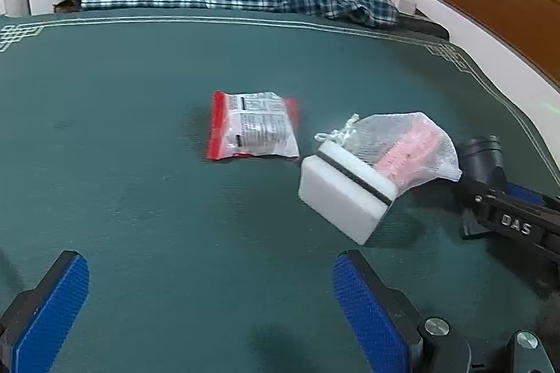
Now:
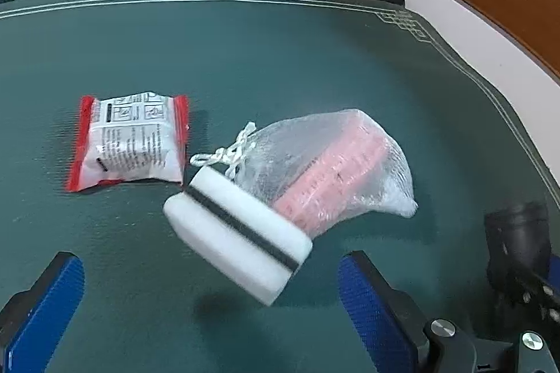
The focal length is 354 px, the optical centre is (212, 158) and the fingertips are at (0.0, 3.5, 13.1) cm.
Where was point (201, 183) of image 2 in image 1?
[327, 150]
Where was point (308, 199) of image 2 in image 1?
[389, 171]
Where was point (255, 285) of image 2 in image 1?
[366, 215]
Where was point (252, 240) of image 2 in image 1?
[363, 187]
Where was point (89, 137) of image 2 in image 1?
[227, 120]
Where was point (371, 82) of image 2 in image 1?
[425, 102]
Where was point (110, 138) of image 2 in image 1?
[247, 121]
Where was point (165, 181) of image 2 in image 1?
[284, 157]
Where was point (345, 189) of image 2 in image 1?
[414, 164]
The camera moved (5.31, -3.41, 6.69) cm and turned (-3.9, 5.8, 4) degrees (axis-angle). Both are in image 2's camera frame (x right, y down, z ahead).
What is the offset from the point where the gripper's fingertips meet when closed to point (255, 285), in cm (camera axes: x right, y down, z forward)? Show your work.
Match in image 1: (366, 215)
Lens distortion: significant, but it mostly cancels in the depth
Corrected for the turn = (366, 215) rotated by (3.9, -5.8, -4) degrees = (327, 180)
Parallax in y = 180 - 285 = -105 px
Pixels from centre = 180 - 158 = 22 px
Depth = (focal length * move down - pixels from centre * move ahead) / parallax = (354 * (-3.41) - 22 * 6.69) / (-105) = (-1207.14 - 147.18) / (-105) = -1354.32 / (-105) = 12.9 cm
Right of the camera ≈ 1.7 cm
Down from the camera ≈ 4.9 cm
Offset = (right, down, depth) - fingertips = (1.7, 4.9, 12.9) - (0.0, 3.5, 13.1) = (1.7, 1.4, -0.2) cm
Between the fingers? maybe
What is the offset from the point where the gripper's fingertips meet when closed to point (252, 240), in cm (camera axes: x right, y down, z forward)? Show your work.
Match in image 1: (363, 187)
Lens distortion: small
Corrected for the turn = (363, 187) rotated by (3.9, -5.8, -4) degrees = (323, 153)
Parallax in y = 153 - 240 = -87 px
Pixels from centre = 153 - 158 = -5 px
Depth = (focal length * move down - pixels from centre * move ahead) / parallax = (354 * (-3.41) - (-5) * 6.69) / (-87) = (-1207.14 - (-33.45)) / (-87) = -1173.69 / (-87) = 13.5 cm
Right of the camera = (x - centre x) * depth / focal length = (252 - 212) * 13.5 / 354 = 1.5 cm
Down from the camera = (y - centre y) * depth / focal length = (240 - 158) * 13.5 / 354 = 3.1 cm
Offset = (right, down, depth) - fingertips = (1.5, 3.1, 13.5) - (0.0, 3.5, 13.1) = (1.5, -0.4, 0.4) cm
Between the fingers? maybe
